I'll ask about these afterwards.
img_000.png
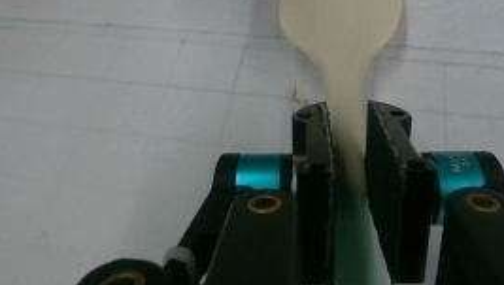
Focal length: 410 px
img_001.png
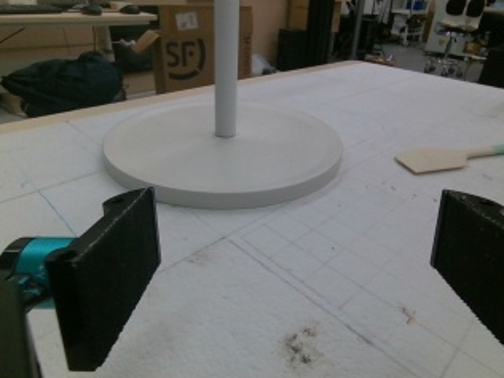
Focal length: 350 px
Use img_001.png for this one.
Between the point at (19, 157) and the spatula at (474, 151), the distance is 0.405 m.
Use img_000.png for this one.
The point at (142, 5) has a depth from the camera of 0.167 m.
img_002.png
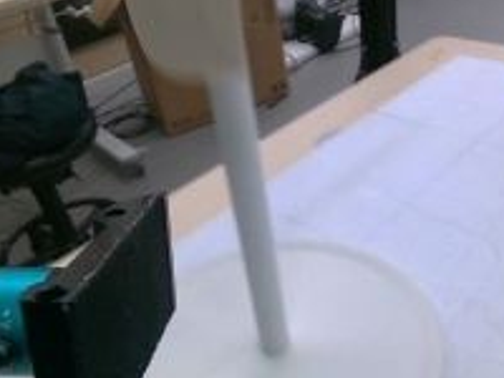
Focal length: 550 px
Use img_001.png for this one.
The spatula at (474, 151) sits 0.324 m from the camera.
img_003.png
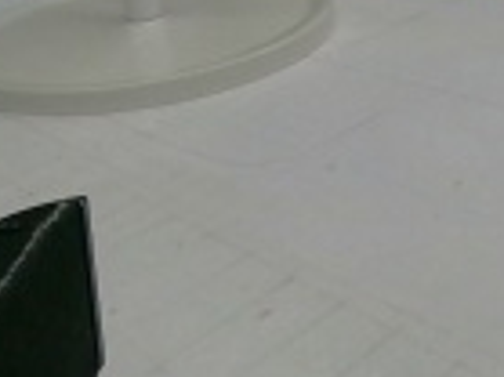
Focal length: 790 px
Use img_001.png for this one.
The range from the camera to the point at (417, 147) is 0.337 m.
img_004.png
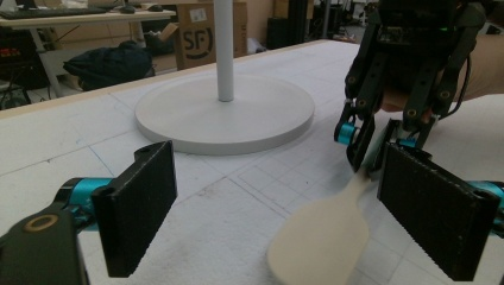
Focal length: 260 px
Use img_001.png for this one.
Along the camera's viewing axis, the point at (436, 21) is 3.806 m out.
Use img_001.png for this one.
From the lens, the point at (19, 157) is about 0.288 m away.
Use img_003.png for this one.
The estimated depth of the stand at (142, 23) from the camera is 0.440 m.
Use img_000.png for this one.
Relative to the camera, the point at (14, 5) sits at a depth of 0.178 m.
